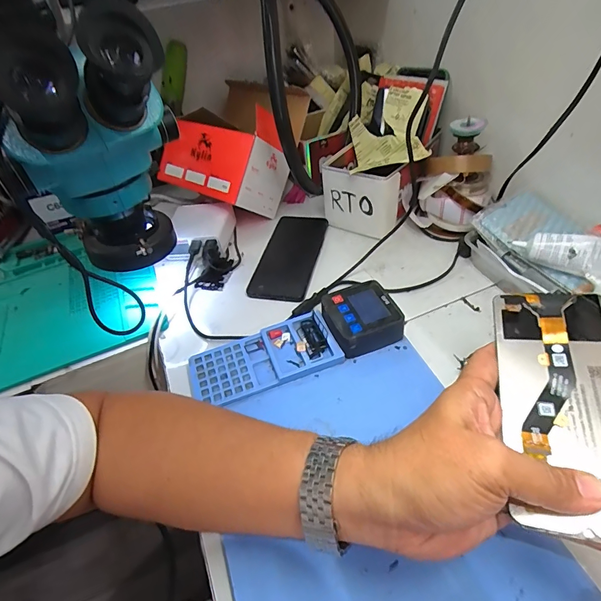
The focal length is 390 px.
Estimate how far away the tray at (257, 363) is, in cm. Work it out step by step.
Endpoints: (190, 388), (332, 334)
True size ≈ 15.4 cm
Size in pixels = √((332 − 190)² + (388 − 334)²) = 152 px
Depth = focal length × true size / size in pixels = 390 × 15.4 / 152 = 39.5 cm
